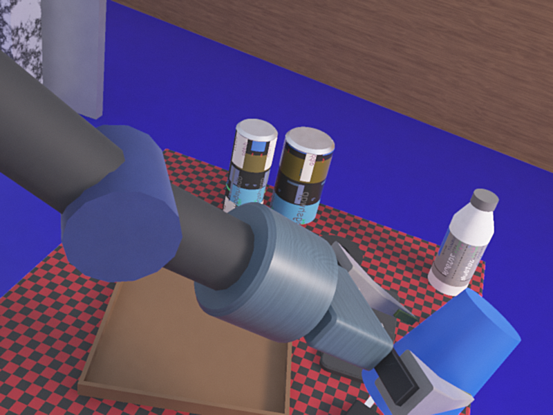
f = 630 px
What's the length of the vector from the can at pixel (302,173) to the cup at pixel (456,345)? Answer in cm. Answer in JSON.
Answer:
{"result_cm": 42.4}
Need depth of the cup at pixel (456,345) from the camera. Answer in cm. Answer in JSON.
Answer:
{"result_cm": 43.1}
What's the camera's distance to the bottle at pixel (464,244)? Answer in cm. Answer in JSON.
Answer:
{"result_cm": 77.0}
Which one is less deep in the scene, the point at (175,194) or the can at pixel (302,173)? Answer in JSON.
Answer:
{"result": "point at (175,194)"}
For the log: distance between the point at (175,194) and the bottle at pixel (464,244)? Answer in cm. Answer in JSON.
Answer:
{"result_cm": 54.6}
